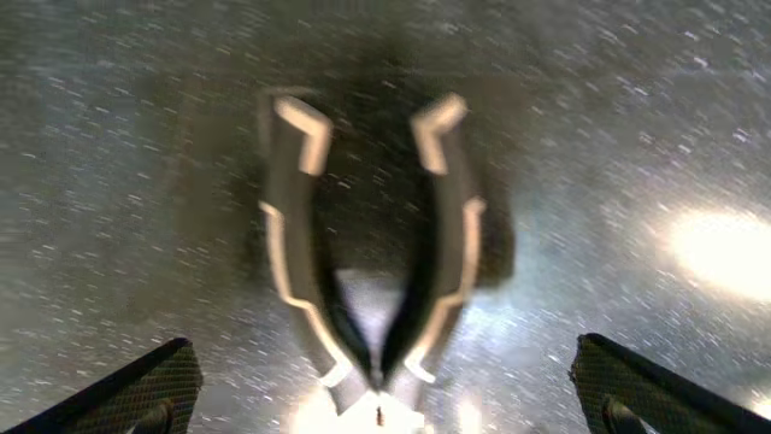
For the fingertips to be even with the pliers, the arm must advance 1 cm.
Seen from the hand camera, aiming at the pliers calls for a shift down.
